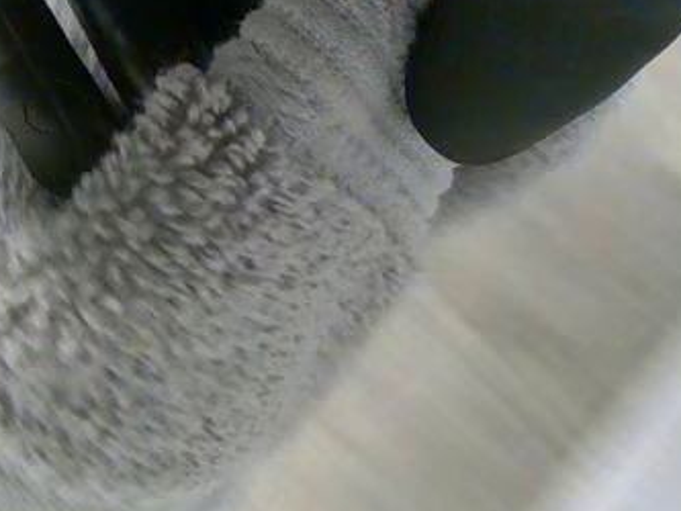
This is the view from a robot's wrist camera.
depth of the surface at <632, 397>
608 millimetres
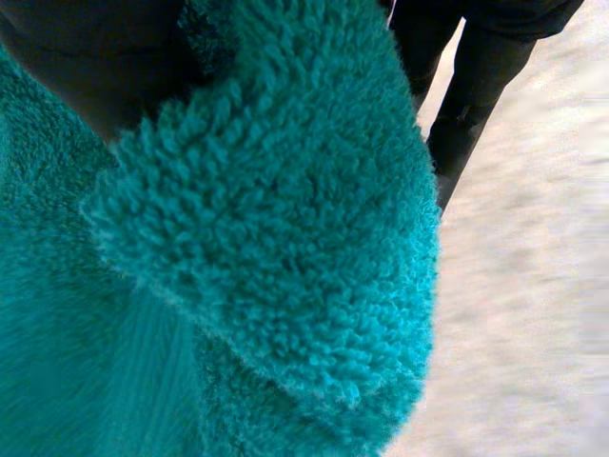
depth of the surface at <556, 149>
533 millimetres
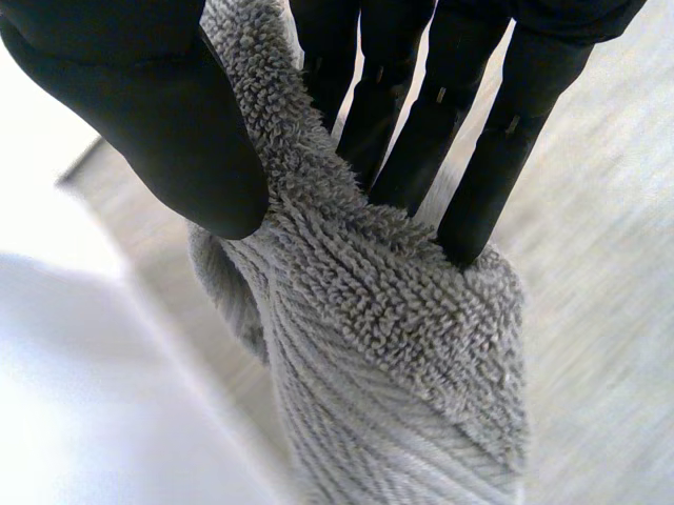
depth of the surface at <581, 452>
438 millimetres
